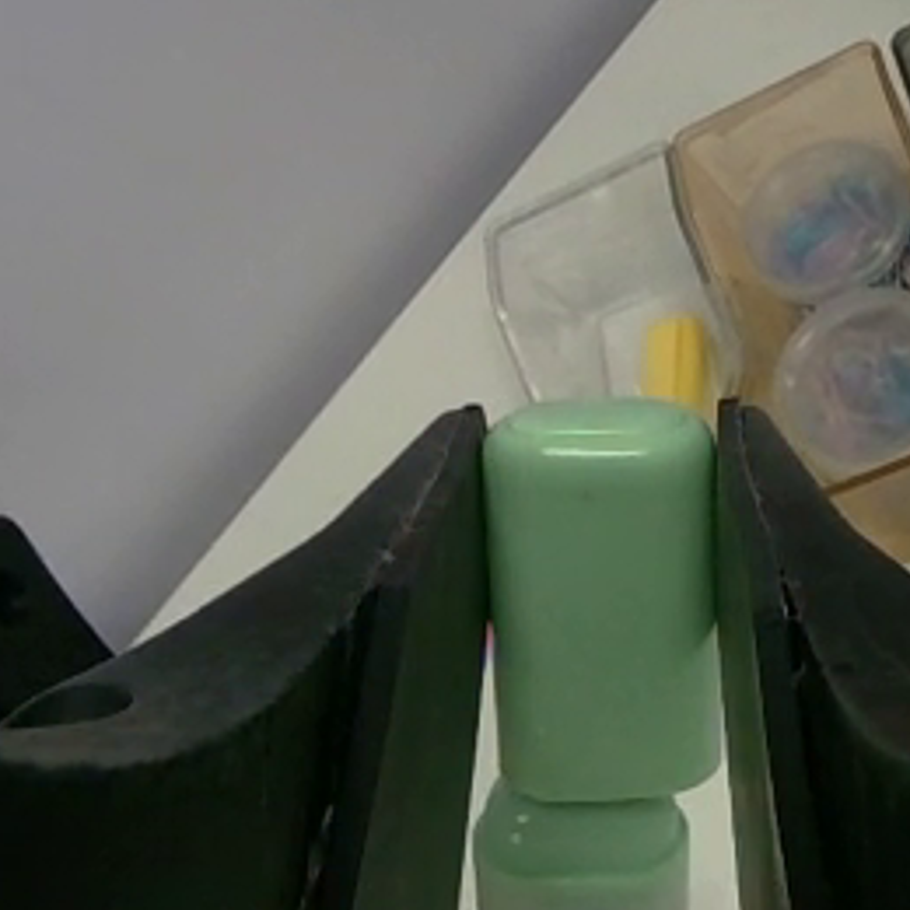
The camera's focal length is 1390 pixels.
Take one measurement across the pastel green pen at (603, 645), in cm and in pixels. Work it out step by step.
Real size ≈ 4.2 cm
Edges: (597, 404), (607, 799)
Size in pixels = √((607 - 597)² + (799 - 404)²) = 395 px
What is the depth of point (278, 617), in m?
0.090
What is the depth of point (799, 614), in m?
0.090
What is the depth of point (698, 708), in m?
0.141
